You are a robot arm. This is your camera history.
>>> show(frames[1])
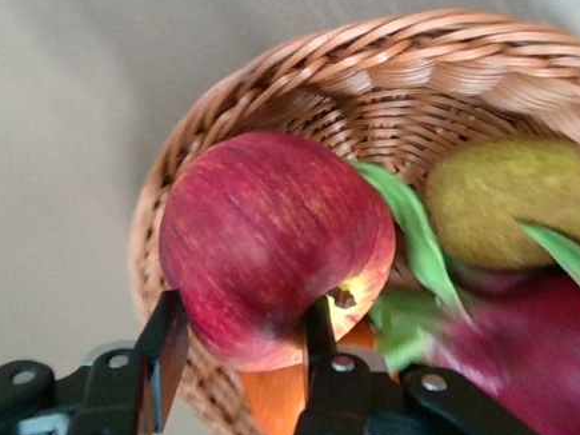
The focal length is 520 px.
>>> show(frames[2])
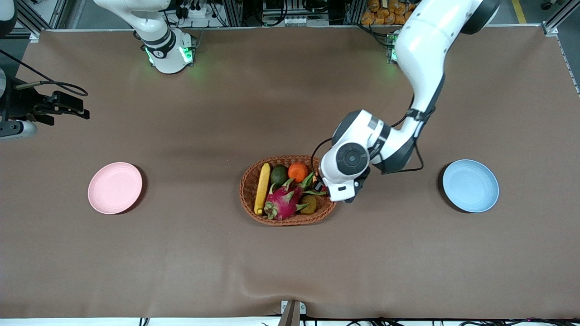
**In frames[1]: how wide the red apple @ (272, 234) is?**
0.064 m

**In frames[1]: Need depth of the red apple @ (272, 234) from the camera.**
0.137 m

